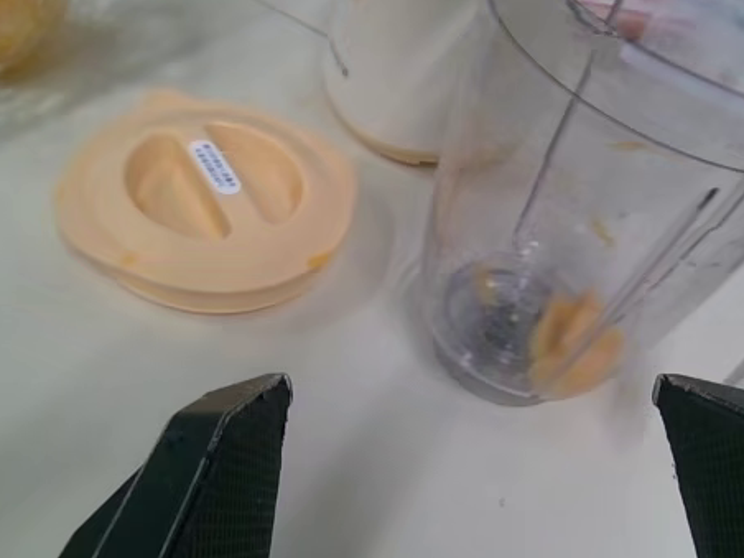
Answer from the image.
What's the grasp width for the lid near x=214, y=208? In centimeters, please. 11.8cm
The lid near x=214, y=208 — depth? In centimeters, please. 28.2cm
